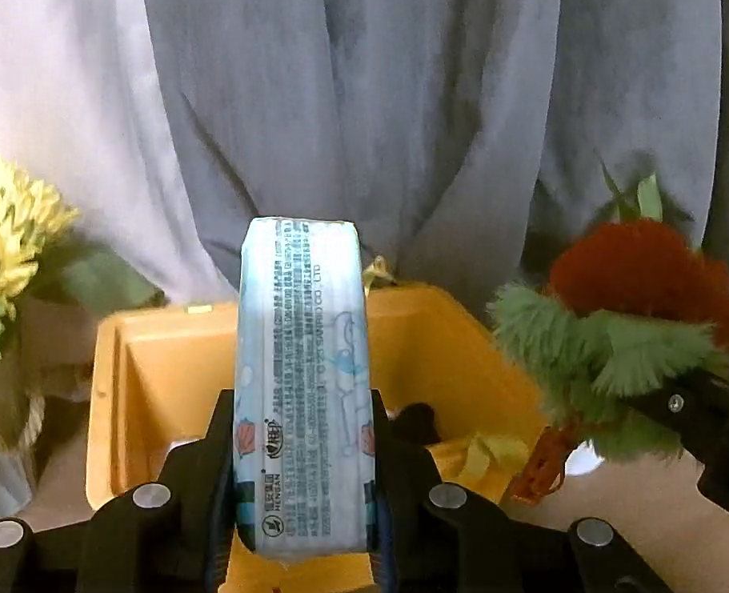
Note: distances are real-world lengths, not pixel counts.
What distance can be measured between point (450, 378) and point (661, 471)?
290 mm

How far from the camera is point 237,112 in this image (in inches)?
13.54

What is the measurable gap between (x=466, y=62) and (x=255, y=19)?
17.7 cm

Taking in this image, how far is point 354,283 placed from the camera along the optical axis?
0.105 metres

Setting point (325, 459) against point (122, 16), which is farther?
point (122, 16)

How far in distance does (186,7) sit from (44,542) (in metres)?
0.374

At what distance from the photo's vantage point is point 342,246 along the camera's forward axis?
0.108 meters

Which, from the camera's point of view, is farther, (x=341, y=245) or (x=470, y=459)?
(x=470, y=459)

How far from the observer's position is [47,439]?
380 mm

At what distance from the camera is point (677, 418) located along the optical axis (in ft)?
0.355

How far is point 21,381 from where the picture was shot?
278mm

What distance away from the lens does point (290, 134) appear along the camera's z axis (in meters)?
0.349

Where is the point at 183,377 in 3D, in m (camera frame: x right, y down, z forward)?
(-0.142, 0.066, 0.369)

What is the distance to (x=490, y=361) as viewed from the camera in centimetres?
35.8

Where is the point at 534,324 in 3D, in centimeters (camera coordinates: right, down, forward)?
(5.2, 0.9, 14.4)

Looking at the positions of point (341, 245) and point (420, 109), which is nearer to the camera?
point (341, 245)

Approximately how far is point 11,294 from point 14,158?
0.157 metres

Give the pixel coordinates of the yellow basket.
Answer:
[137,376]
